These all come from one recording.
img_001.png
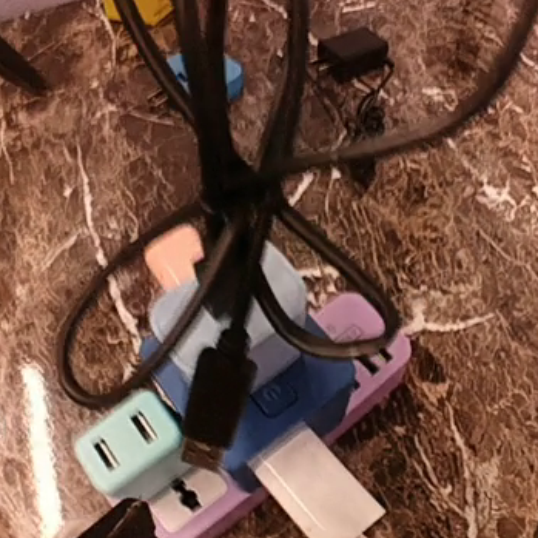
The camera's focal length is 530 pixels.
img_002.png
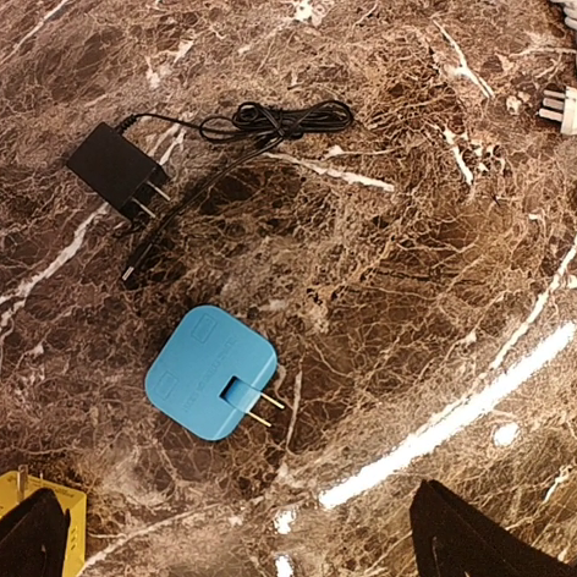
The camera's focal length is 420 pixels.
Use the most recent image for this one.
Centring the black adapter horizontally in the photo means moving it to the right.
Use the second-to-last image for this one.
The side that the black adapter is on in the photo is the right.
